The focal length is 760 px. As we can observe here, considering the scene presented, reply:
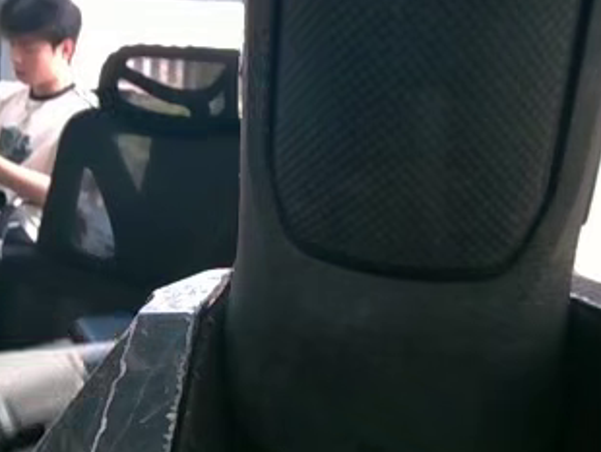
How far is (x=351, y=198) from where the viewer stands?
64 millimetres

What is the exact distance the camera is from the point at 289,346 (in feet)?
0.236

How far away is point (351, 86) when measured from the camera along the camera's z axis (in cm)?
6.1

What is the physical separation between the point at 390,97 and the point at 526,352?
28 millimetres

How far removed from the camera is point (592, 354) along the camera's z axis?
7.7 centimetres

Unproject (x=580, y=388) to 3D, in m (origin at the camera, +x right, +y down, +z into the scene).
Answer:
(0.029, 0.017, 0.080)

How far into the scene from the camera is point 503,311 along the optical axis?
2.69 inches

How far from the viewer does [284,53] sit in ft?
0.205

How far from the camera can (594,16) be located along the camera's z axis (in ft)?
0.193

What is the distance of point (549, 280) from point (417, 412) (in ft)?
0.056

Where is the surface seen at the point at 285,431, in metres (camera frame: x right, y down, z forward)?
(-0.001, 0.020, 0.076)

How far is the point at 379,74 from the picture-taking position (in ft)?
0.197

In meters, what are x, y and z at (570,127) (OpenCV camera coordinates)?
(0.022, -0.008, 0.062)

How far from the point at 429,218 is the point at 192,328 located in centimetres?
2.8

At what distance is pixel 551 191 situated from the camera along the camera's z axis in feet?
0.210

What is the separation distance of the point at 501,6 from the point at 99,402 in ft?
0.156
